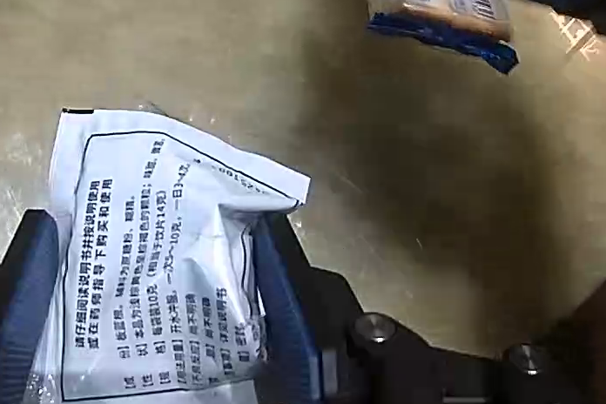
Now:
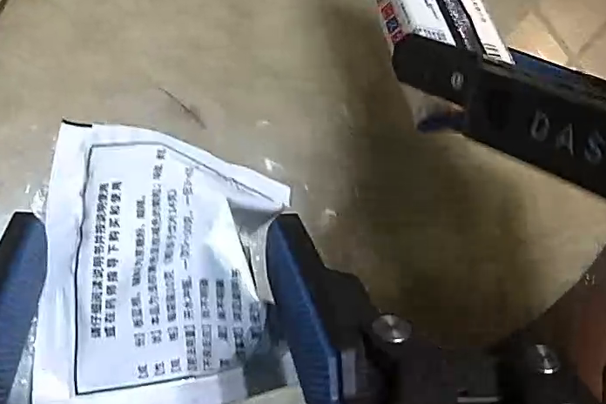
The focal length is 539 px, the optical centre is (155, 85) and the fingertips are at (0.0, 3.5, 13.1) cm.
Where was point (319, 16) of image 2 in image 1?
[318, 2]
